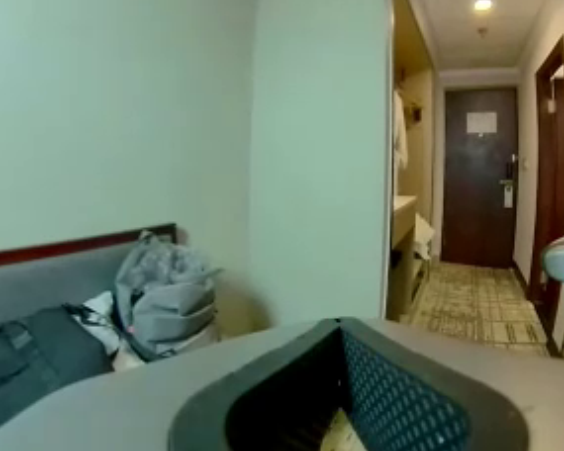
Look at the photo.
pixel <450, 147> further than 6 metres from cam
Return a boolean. false
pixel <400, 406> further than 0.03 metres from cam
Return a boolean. true
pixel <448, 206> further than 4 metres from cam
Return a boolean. false
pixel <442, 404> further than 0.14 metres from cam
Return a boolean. false
